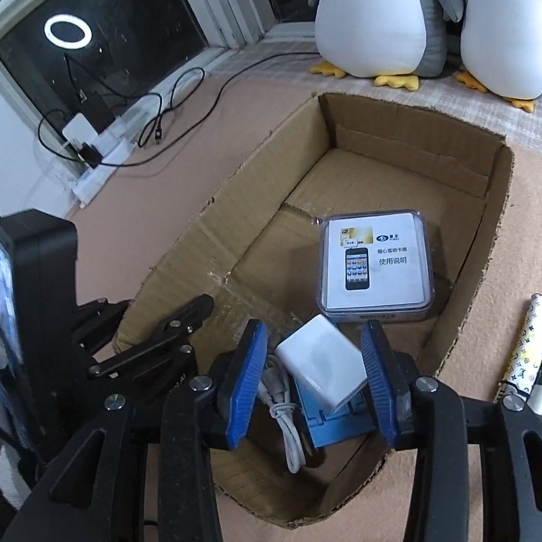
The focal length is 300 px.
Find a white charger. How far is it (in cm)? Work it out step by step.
Position in the image: (318, 354)
Opposite edges: (302, 383), (348, 339)
Apparent span = √((348 − 302)² + (383 − 339)²) = 64 px
Real span ≈ 3.4 cm
Depth = focal length × real span ÷ apparent span = 300 × 3.4 ÷ 64 = 15.9 cm
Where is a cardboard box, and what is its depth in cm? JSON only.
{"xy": [344, 152], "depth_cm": 26.6}
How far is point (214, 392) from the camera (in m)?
0.072
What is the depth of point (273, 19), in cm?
47.9
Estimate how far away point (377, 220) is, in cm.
19.1
